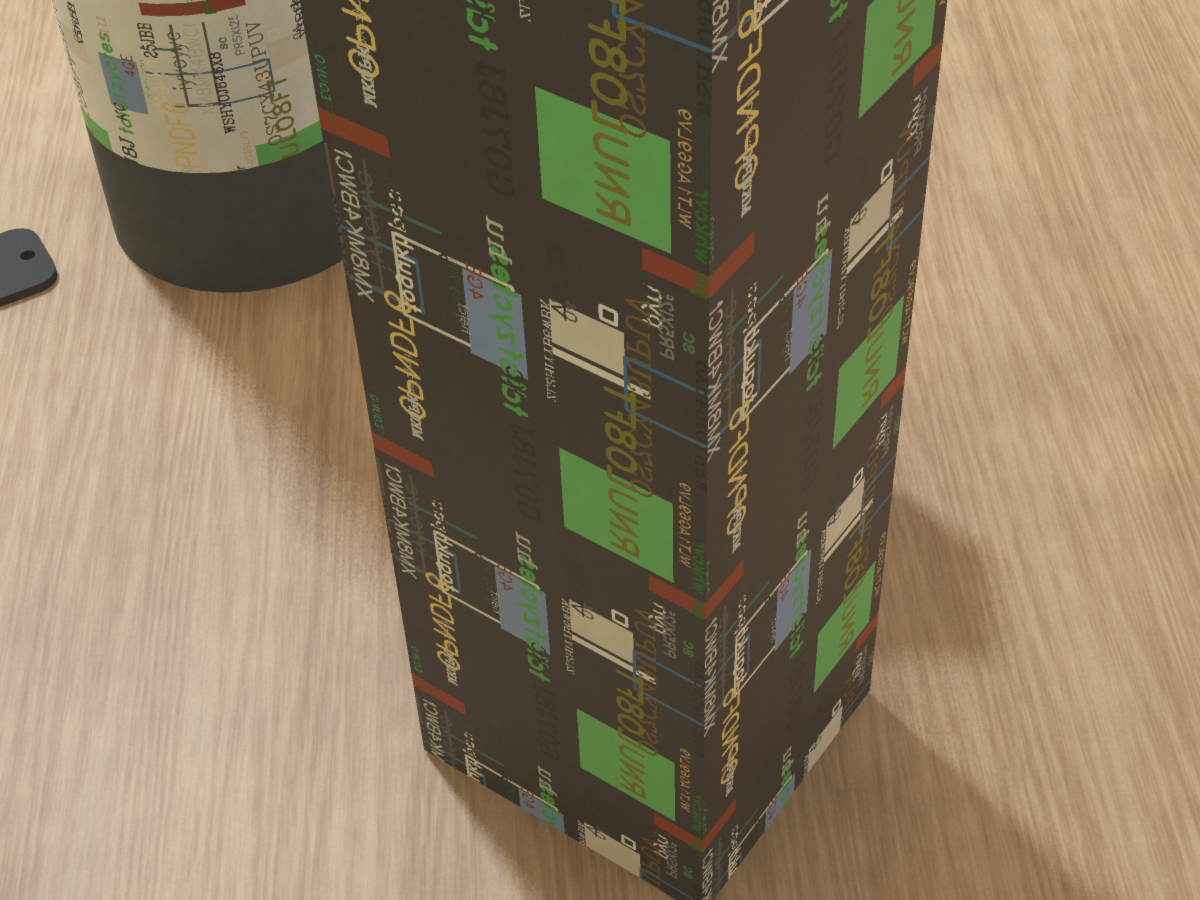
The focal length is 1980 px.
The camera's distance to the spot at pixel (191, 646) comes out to 44.0 cm.
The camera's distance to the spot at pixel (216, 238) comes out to 50.7 cm.
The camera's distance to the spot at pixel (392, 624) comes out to 44.2 cm.
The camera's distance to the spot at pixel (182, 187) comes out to 49.6 cm.
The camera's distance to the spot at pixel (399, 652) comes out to 43.7 cm.
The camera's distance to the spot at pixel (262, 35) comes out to 46.8 cm.
